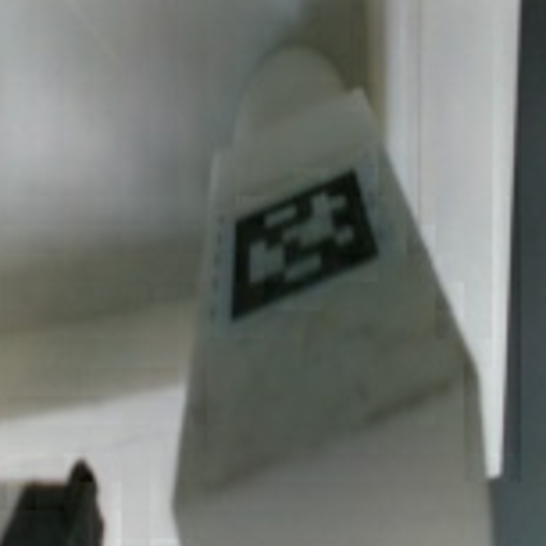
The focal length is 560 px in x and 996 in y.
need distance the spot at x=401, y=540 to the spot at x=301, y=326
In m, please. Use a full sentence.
The estimated distance from the spot at x=301, y=326 to the spot at x=401, y=540 is 0.020 m.
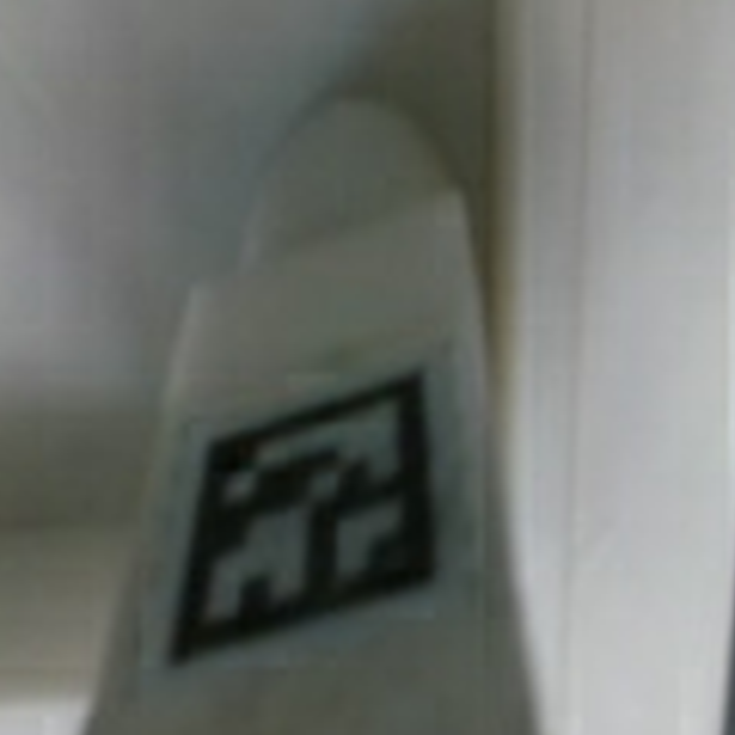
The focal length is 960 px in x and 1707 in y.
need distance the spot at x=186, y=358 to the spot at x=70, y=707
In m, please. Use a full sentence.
The estimated distance from the spot at x=70, y=707 to the spot at x=186, y=358 is 0.039 m.
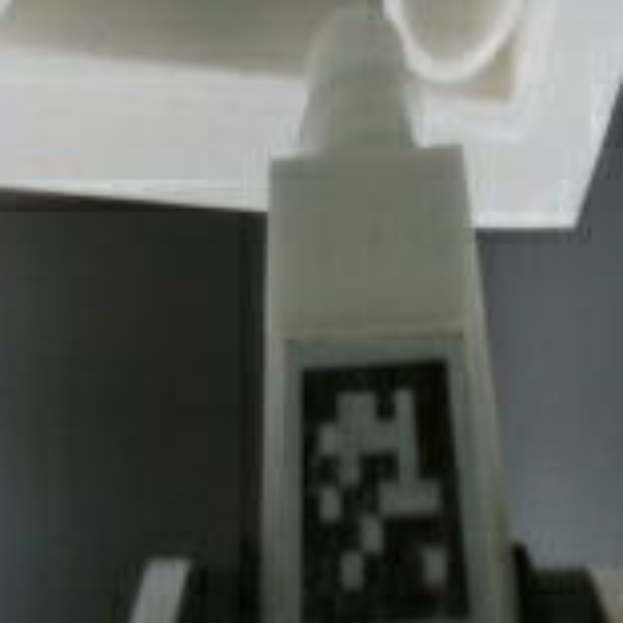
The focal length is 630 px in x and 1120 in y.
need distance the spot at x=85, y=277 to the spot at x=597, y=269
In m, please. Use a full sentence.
The estimated distance from the spot at x=597, y=269 to the spot at x=85, y=277 is 0.187 m.
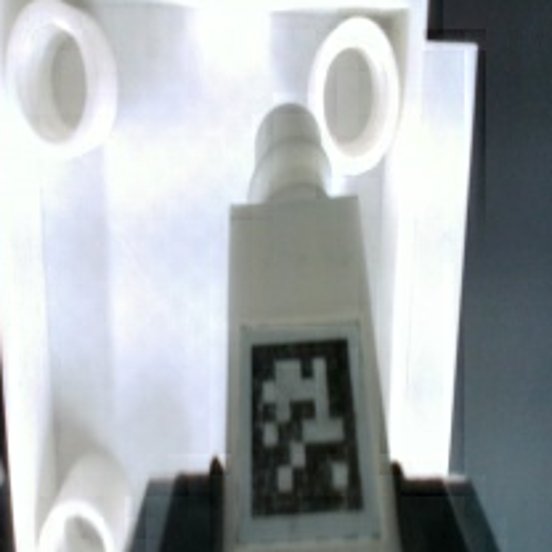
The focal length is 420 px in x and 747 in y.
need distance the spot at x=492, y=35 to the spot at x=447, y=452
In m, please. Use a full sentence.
The estimated distance from the spot at x=447, y=452 to the spot at x=492, y=35 is 0.106 m.
